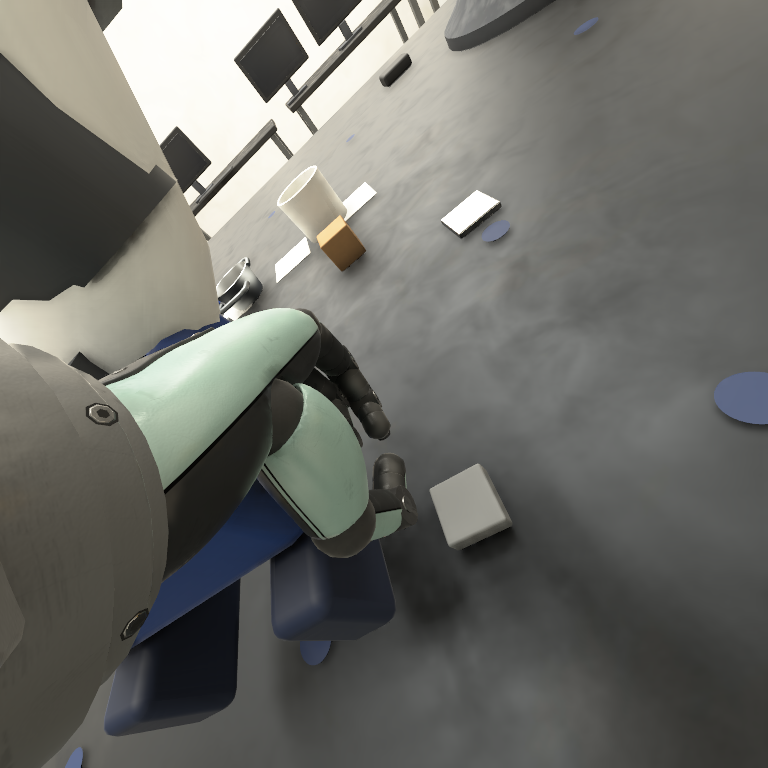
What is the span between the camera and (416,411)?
0.966ft

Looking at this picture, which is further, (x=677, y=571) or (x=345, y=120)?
(x=345, y=120)

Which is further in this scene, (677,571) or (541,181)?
(541,181)

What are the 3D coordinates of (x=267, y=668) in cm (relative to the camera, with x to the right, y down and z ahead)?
(-8.7, 21.1, 25.0)

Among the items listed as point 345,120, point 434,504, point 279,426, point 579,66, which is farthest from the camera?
point 345,120

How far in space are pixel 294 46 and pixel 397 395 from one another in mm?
3043

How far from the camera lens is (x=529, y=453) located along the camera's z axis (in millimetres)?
221

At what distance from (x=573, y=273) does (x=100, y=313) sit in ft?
1.016

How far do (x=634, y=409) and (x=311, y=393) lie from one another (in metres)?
0.200

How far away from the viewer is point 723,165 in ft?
0.812

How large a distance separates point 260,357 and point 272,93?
3.158 metres

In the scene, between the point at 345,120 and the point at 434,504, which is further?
the point at 345,120

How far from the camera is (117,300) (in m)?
0.142

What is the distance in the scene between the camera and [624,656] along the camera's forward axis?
0.152 m

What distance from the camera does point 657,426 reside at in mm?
189

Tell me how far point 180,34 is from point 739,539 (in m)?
5.155

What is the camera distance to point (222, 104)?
12.092 ft

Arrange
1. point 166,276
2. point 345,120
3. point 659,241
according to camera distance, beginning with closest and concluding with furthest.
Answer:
point 166,276
point 659,241
point 345,120

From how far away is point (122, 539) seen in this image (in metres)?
0.044

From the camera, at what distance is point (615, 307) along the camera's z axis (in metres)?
0.239

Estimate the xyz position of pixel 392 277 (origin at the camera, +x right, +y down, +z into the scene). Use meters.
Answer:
(0.011, -0.136, 0.430)

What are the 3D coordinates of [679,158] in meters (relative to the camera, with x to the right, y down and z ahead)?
(0.240, -0.183, 0.273)

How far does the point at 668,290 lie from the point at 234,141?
16.392 ft
